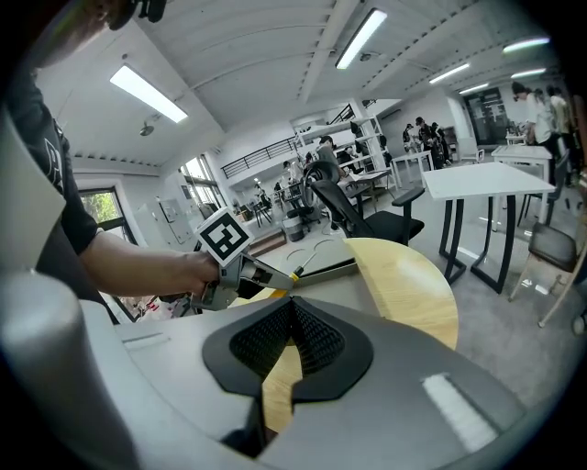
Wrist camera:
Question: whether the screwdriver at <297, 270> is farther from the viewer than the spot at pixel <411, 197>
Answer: No.

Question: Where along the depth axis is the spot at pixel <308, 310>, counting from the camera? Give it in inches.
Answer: About 3.2 inches.

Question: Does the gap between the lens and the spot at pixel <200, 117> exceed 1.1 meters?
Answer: Yes.

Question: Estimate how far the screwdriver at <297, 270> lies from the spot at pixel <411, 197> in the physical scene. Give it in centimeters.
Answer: It comes to 77.8 centimeters.

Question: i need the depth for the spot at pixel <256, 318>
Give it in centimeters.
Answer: About 6.8 centimeters from the camera.

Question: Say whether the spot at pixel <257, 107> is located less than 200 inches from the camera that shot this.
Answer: Yes.

